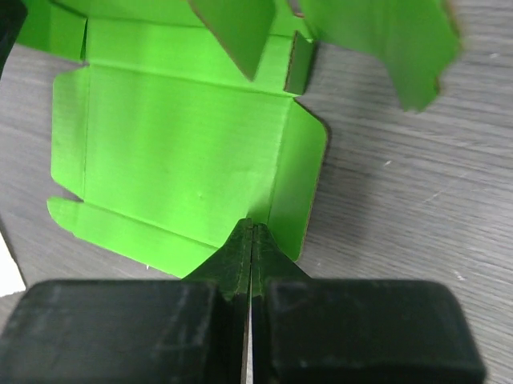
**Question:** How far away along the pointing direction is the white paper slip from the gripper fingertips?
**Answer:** Around 0.022 m forward.

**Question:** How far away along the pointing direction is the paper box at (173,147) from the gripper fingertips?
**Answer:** Around 0.039 m forward.

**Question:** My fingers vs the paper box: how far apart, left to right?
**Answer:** My estimate is 0.041 m to the left.

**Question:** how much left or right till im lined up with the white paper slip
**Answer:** Around 0.196 m to the left.

